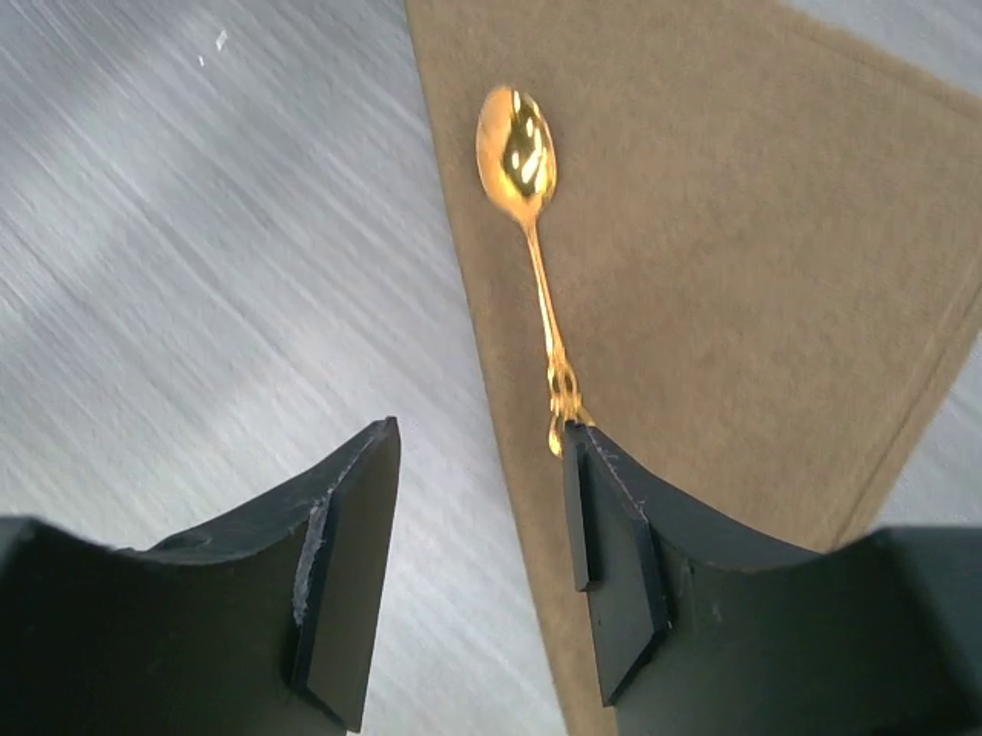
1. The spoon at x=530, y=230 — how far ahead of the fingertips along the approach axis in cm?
19.1 cm
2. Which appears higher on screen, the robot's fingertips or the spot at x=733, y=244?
The spot at x=733, y=244
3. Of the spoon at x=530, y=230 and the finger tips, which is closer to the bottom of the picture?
The finger tips
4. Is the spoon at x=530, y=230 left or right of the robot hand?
Right
